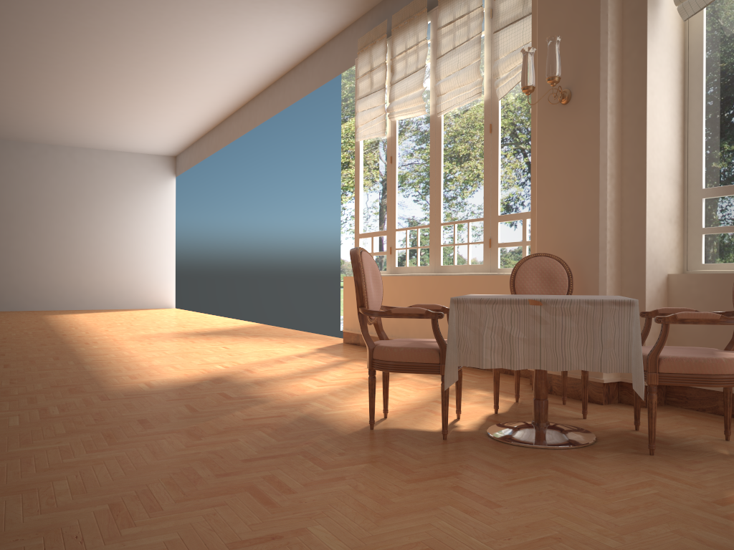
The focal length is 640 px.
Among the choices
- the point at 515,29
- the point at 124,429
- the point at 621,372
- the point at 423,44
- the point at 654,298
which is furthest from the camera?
the point at 423,44

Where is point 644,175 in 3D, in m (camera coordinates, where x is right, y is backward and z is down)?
(1.65, -3.78, -0.64)

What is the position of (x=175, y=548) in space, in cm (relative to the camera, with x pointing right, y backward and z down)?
(-54, -178, 74)

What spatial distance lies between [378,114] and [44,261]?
11.4m

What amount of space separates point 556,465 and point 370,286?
1237 millimetres

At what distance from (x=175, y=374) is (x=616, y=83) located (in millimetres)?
3811

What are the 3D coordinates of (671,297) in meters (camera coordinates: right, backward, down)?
(1.84, -3.85, 0.09)

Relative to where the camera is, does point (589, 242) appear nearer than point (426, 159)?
Yes

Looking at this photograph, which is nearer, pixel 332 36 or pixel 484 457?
pixel 484 457

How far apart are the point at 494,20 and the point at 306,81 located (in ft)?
14.4

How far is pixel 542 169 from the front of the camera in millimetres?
4305

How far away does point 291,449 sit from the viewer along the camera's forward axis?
2.82 m

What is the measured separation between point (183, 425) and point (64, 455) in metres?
0.66

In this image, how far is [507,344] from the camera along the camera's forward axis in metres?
2.76

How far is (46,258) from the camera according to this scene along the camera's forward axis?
15265mm

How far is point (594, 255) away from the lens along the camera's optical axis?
3.92m

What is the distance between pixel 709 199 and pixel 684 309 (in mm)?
1039

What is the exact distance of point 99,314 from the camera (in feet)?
45.4

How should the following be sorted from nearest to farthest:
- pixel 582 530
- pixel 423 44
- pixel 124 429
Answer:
pixel 582 530 → pixel 124 429 → pixel 423 44

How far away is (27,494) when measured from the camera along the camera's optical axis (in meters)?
2.22

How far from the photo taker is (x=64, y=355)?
20.6 ft

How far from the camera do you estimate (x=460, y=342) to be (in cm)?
282

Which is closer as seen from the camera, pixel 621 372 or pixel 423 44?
pixel 621 372
